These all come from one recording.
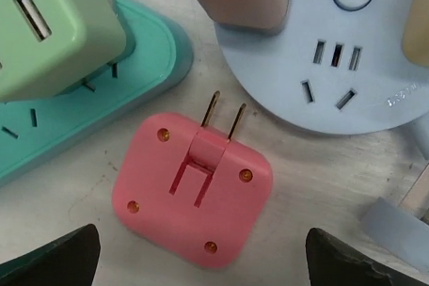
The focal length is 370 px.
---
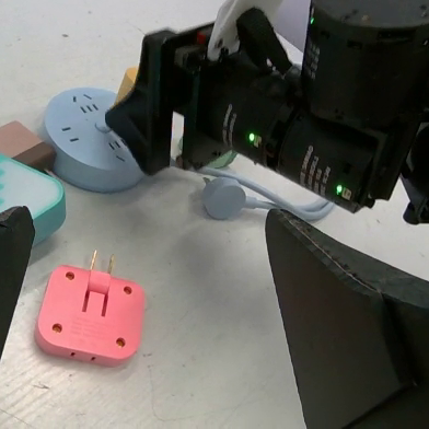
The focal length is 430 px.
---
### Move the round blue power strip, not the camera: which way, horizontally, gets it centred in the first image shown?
left

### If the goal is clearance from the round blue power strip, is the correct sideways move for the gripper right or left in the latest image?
right

